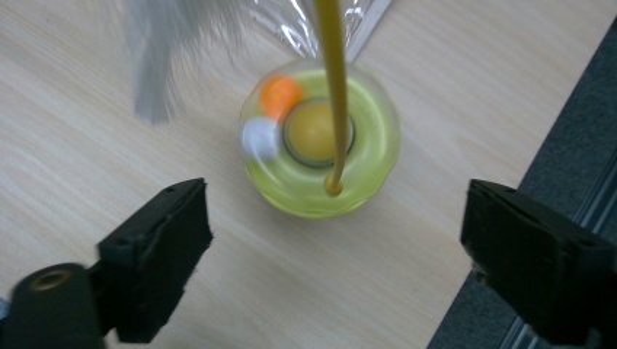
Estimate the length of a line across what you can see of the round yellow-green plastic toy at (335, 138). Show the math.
Real size ≈ 8.3 cm
Opposite edges: (240, 138), (399, 138)
Size in the image = 399 - 240 = 159 px
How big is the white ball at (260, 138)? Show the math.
Real size ≈ 2.2 cm
Opposite edges: (260, 117), (260, 159)
Size in the image = 159 - 117 = 42 px
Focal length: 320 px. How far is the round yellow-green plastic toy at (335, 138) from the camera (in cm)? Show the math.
Depth = focal length * real size / size in the image = 320 * 8.3 / 159 = 16.7 cm
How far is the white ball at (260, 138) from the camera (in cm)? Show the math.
Depth = focal length * real size / size in the image = 320 * 2.2 / 42 = 16.8 cm
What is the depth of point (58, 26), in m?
0.209
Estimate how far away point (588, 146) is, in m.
0.947
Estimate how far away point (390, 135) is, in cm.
16.5
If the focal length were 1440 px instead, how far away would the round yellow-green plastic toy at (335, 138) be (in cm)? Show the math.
Depth = focal length * real size / size in the image = 1440 * 8.3 / 159 = 75.2 cm
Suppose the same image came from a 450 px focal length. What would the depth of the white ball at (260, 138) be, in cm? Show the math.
Depth = focal length * real size / size in the image = 450 * 2.2 / 42 = 23.6 cm
